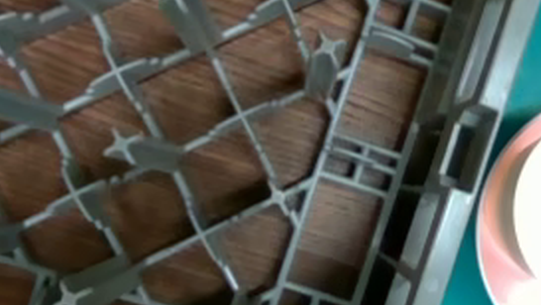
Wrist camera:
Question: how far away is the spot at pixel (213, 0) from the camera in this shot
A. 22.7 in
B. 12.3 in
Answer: B.

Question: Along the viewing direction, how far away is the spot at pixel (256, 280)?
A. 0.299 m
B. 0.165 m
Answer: A.

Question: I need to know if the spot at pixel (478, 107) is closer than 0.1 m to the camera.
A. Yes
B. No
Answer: B.

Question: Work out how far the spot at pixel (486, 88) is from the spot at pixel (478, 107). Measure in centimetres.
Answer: 0.8 cm

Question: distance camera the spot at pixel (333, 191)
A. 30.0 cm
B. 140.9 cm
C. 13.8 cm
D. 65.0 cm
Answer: A.

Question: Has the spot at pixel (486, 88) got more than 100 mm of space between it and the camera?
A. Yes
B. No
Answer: A.

